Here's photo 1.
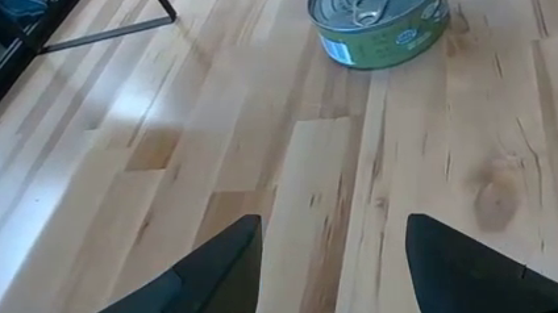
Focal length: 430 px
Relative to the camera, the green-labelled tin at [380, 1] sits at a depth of 9.8 inches.
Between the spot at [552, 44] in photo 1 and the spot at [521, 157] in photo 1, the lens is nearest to the spot at [521, 157] in photo 1.
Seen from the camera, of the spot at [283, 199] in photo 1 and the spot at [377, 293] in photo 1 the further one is the spot at [283, 199] in photo 1.
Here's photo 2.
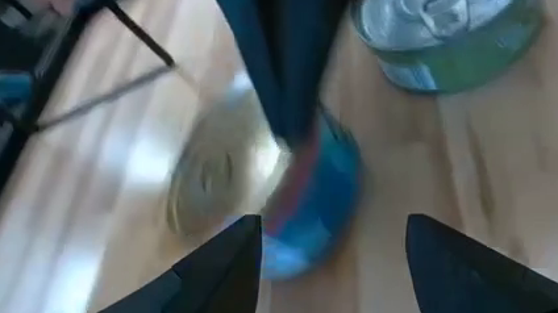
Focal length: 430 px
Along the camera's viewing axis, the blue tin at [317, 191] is 6.4 inches out.
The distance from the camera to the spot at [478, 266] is 2.9 inches.
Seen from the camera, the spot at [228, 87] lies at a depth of 12.0 inches.
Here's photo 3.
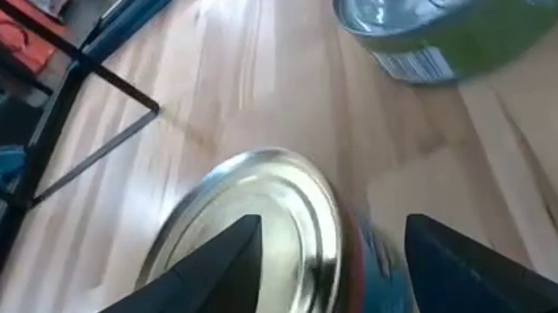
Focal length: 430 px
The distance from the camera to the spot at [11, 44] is 148.2 inches.
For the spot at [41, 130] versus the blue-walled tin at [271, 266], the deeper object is the spot at [41, 130].
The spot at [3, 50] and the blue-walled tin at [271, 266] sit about 172.4 inches from each other.
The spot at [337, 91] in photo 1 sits 10.3 inches from the camera.
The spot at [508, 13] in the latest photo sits 5.3 inches from the camera.
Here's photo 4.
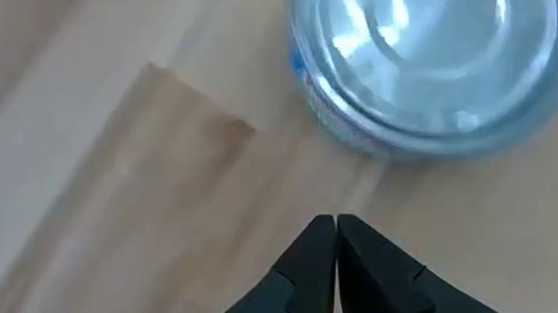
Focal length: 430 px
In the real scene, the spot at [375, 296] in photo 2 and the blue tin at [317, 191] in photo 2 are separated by 1.9 inches, point to point.
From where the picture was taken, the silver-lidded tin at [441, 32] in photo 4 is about 4.6 inches away.
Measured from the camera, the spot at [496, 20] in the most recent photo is 4.6 inches away.
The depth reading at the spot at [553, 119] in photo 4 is 5.8 inches.
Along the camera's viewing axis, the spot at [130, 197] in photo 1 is 11.1 inches out.
